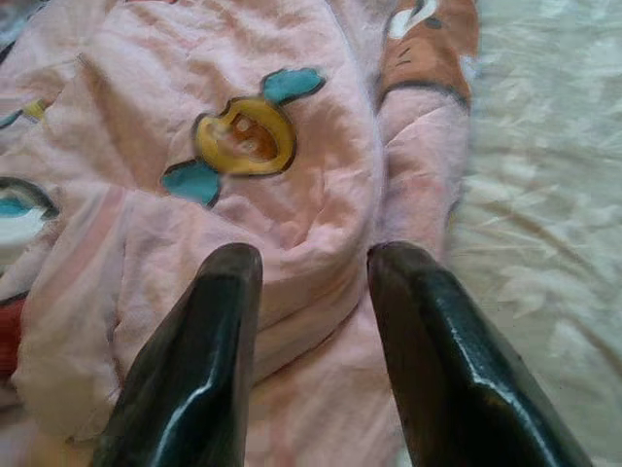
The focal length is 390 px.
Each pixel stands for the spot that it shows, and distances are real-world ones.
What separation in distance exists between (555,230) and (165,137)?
297 mm

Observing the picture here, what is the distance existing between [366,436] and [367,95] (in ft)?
0.721

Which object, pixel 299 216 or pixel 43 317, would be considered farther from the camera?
pixel 299 216

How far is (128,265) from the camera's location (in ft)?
0.671

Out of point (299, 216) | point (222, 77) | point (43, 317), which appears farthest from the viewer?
point (222, 77)

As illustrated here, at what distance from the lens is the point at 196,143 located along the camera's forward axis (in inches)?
10.52

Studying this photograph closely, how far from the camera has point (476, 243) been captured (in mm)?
292

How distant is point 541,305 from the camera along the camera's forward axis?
26.9 cm

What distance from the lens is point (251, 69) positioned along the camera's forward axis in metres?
0.285

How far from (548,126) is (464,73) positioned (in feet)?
0.315

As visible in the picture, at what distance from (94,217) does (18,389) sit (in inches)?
3.73

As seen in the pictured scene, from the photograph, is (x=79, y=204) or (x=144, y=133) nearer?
(x=79, y=204)

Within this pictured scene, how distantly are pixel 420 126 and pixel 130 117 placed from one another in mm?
210

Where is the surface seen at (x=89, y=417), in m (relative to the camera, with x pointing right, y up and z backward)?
(-0.114, -0.099, -0.202)

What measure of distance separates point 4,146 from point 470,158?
0.377 metres

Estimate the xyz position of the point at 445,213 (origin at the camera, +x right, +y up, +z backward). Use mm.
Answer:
(96, 10, -270)

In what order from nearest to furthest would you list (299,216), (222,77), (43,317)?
(43,317) < (299,216) < (222,77)

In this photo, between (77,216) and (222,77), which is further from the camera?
(222,77)

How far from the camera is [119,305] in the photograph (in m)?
0.197

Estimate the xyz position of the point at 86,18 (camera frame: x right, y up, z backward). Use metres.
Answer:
(-0.229, 0.217, -0.401)

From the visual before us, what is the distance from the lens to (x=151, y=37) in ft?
1.029

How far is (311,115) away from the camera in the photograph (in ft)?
0.839

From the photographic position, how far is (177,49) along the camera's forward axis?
30.6 cm
